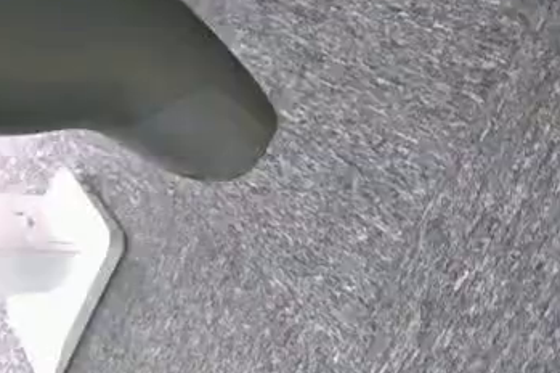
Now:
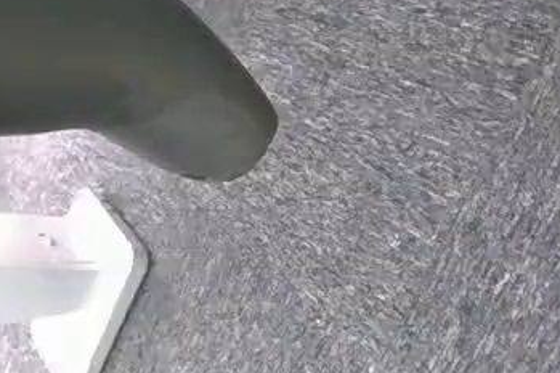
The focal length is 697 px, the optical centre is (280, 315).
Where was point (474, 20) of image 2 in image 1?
[446, 21]
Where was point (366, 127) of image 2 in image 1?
[340, 122]
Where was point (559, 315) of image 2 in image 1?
[513, 313]
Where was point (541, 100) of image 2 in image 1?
[506, 104]
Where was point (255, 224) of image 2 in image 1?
[230, 211]
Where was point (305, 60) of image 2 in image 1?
[284, 52]
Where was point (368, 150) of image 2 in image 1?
[341, 144]
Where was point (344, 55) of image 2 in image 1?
[321, 49]
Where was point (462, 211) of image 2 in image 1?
[427, 208]
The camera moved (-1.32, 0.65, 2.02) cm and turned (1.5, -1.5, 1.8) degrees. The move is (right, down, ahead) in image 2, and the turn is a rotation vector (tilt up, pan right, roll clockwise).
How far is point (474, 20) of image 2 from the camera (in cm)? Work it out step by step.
Same point in image 1: (446, 21)
Lens distortion: small
With the camera's turn undone = (446, 21) rotated by (-1.5, 1.5, -1.8) degrees = (454, 35)
Disparity in x = 454 - 474 = -20 px
Pixels from centre = 454 - 280 = 174 px
Depth = (focal length * move right - pixels from centre * move ahead) / disparity = (697 * (-1.32) - 174 * 2.02) / (-20) = (-920.04 - 351.48) / (-20) = -1271.52 / (-20) = 63.6 cm
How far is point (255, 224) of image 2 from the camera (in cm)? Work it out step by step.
Same point in image 1: (230, 211)
Lens distortion: small
With the camera's turn undone = (230, 211) rotated by (-1.5, 1.5, -1.8) degrees = (246, 231)
Disparity in x = 246 - 255 = -9 px, too small to triangulate
Depth ~ 82.1 cm
